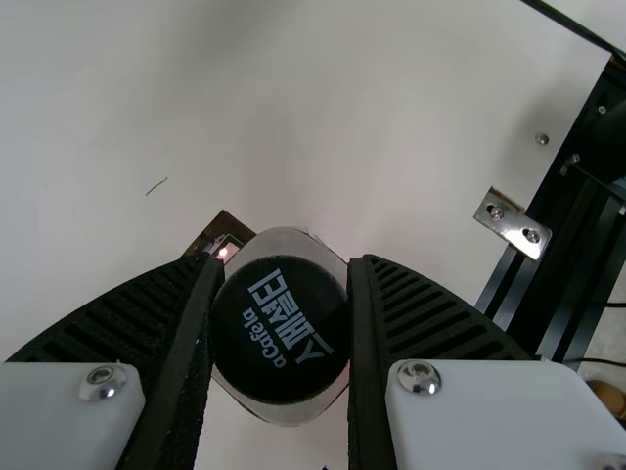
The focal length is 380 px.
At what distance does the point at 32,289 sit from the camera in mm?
294

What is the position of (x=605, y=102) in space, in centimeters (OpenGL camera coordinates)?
(31.1, 13.5, -40.1)

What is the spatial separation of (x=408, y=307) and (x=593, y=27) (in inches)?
19.90

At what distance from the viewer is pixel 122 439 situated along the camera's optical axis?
0.060 m

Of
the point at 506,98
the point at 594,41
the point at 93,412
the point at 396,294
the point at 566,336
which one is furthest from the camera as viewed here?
the point at 594,41

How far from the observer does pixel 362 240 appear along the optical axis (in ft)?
1.091

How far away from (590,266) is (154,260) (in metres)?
0.389

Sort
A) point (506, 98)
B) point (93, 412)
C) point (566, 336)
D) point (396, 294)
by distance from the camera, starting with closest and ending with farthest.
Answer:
1. point (93, 412)
2. point (396, 294)
3. point (566, 336)
4. point (506, 98)

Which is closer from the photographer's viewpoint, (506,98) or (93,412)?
(93,412)

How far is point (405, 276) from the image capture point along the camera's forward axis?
10.9 centimetres

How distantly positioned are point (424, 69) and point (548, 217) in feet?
0.621

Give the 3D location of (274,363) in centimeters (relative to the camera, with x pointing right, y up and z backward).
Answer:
(-1.0, -3.6, -10.2)

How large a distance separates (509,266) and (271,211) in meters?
0.218

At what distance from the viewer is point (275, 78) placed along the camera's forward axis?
36.5 cm

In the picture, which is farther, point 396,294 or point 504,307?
point 504,307

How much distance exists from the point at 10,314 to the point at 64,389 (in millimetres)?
293

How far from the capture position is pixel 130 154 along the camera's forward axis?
33.0 cm

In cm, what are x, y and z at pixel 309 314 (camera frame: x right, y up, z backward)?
(-0.1, -2.3, -10.4)

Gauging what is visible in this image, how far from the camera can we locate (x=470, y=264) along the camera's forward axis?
0.338 meters

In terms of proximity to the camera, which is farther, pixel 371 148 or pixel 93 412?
pixel 371 148

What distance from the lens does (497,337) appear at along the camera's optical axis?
83mm

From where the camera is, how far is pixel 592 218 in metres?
0.363

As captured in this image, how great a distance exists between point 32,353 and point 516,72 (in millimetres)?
462
